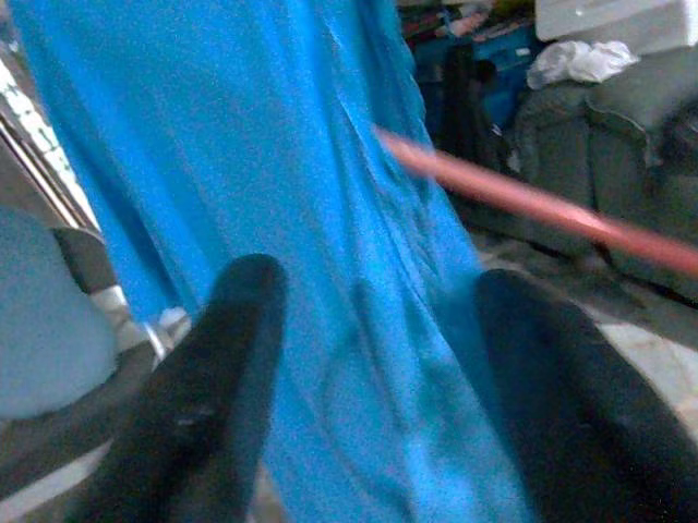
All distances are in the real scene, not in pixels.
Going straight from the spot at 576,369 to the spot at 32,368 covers 42.5 inches.
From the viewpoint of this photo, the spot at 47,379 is 35.1 inches away.
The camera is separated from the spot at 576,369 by 2.5 inches.
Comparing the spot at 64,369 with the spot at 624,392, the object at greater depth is the spot at 64,369.
